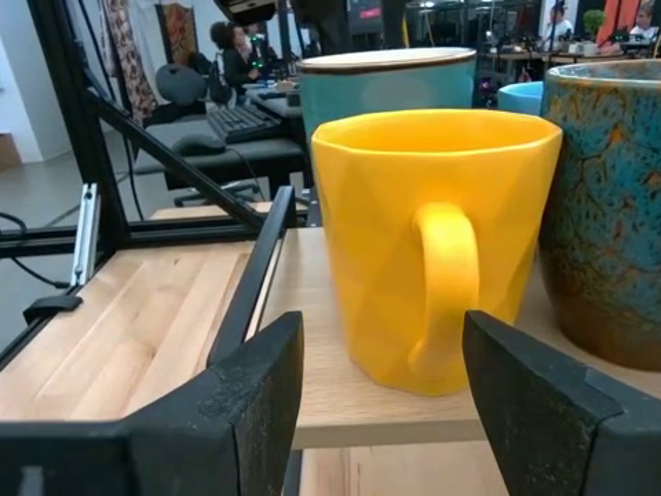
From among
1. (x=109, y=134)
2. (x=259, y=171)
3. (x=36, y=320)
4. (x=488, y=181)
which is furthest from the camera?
(x=259, y=171)

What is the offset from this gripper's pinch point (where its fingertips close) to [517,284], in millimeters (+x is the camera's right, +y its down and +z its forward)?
(53, -6, 49)

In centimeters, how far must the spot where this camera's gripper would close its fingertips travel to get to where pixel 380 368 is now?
7.6

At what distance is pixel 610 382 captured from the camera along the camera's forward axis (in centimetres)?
6.7

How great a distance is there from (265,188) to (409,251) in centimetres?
87.2

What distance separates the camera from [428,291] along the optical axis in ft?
0.376

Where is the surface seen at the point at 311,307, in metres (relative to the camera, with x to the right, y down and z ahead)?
(-0.010, 0.033, 0.245)

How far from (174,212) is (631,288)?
769 millimetres

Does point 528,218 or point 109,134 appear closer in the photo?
point 528,218

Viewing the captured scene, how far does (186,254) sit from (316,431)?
0.547 m

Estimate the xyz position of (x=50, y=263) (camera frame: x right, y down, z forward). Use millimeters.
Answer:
(-438, 25, 711)

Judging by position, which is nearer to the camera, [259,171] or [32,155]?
[259,171]

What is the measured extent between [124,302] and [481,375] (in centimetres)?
54.0

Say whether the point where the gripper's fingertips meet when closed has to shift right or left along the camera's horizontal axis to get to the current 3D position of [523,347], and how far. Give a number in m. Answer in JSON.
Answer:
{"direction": "right", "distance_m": 0.022}

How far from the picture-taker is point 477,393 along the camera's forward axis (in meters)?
0.096

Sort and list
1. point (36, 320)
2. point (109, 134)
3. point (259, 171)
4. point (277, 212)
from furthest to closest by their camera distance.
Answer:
point (259, 171)
point (109, 134)
point (36, 320)
point (277, 212)

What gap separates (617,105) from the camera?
0.437 ft

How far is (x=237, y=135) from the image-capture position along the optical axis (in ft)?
3.384

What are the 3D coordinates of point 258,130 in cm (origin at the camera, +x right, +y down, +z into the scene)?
(-16.4, -26.9, 103.0)

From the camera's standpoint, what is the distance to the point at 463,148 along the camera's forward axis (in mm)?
191

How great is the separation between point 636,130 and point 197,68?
368.8cm

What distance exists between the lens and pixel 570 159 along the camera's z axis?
15.4cm

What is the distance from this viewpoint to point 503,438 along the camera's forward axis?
84 millimetres

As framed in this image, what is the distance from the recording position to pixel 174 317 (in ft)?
1.696

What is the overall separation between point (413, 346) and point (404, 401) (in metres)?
0.026

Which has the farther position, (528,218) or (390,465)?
(390,465)

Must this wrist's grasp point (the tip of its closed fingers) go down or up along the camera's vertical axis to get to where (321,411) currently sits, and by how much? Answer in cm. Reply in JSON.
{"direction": "down", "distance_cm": 4.4}
